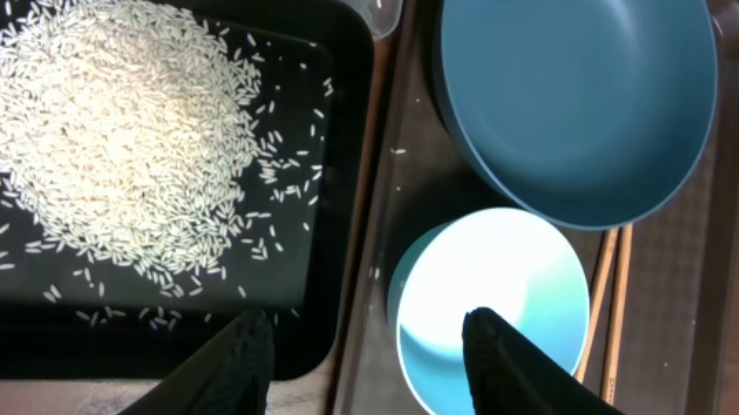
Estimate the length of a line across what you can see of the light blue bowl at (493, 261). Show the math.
True span: about 11.5 cm
Opposite edges: (399, 348), (580, 265)
Span in pixels = sqrt((580 - 399)^2 + (348 - 265)^2) = 199 px
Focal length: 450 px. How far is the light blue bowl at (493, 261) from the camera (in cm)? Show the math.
Depth = focal length * true span / span in pixels = 450 * 11.5 / 199 = 26.0 cm
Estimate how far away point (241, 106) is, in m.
0.244
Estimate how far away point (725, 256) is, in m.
0.351
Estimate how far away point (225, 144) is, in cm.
24.1
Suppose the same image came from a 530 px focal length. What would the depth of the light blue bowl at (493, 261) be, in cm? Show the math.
Depth = focal length * true span / span in pixels = 530 * 11.5 / 199 = 30.6 cm
